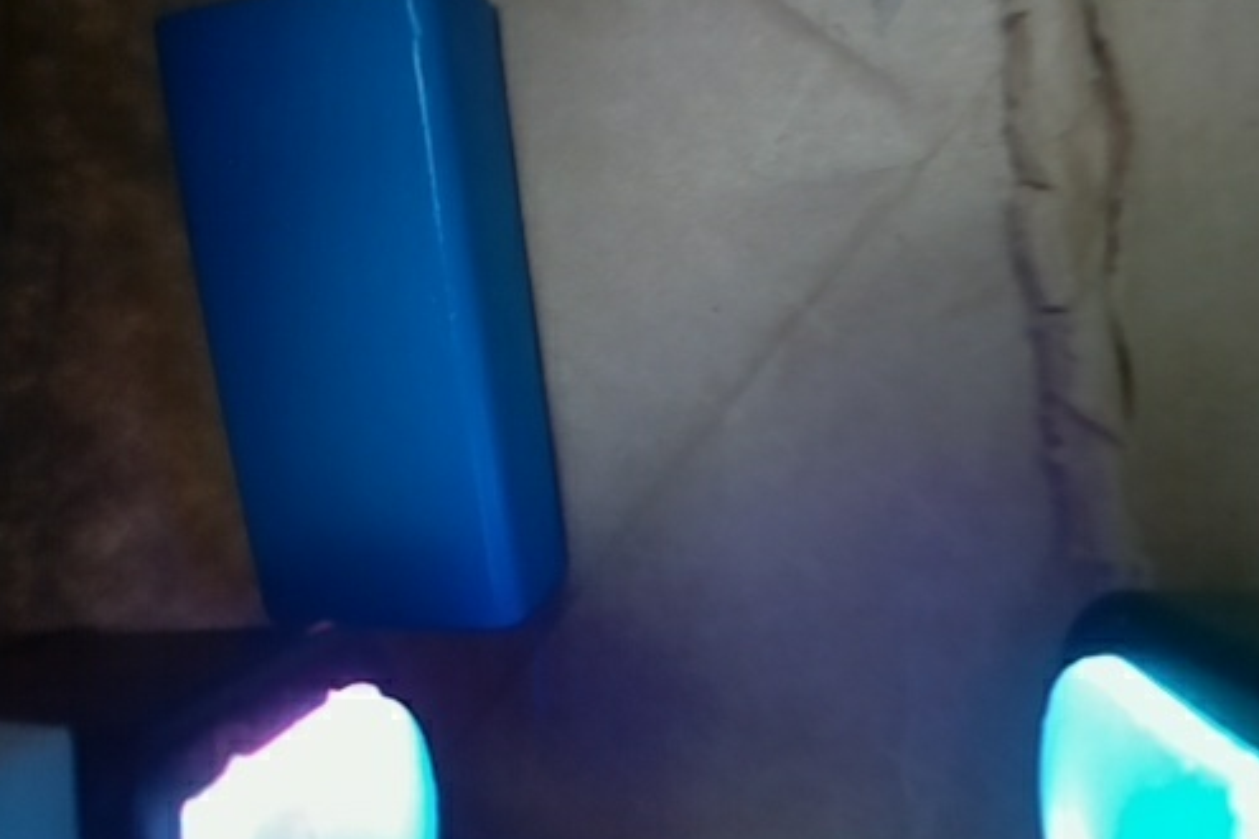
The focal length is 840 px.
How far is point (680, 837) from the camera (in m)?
0.095
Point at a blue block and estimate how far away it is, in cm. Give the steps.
Pixel: (339, 105)
Edges: (206, 329), (529, 286)
Apparent size = √((529 - 206)² + (329 - 286)²) = 326 px
True size ≈ 3.3 cm
Distance from the camera = focal length · true size / apparent size = 840 · 3.3 / 326 = 8.5 cm
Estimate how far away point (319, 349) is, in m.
0.082
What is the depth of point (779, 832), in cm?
9.3
